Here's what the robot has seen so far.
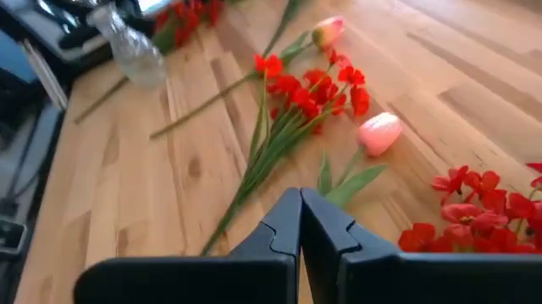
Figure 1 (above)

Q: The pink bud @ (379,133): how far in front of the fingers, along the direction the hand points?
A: approx. 161 millimeters
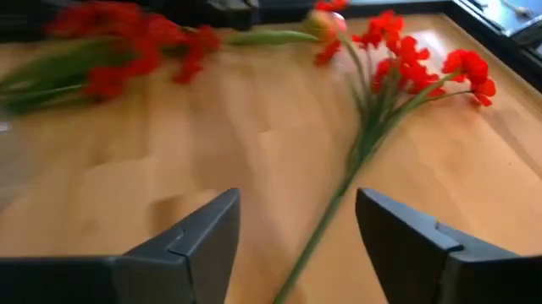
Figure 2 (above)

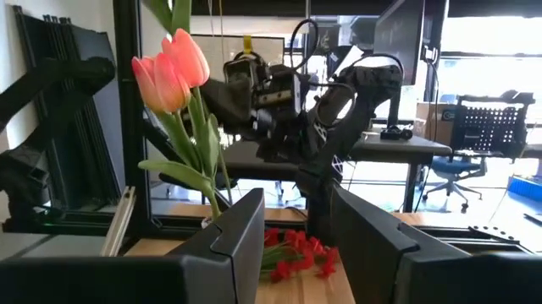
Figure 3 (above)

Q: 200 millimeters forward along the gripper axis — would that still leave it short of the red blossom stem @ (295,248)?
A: yes
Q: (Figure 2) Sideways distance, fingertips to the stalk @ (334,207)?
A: right: 31 millimeters
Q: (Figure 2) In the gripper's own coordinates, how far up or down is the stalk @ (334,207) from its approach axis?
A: down: 51 millimeters
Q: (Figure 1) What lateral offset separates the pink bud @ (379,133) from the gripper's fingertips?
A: right: 89 millimeters
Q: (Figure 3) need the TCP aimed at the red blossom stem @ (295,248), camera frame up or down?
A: down
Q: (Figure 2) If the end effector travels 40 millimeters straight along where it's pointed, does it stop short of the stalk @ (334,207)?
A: yes
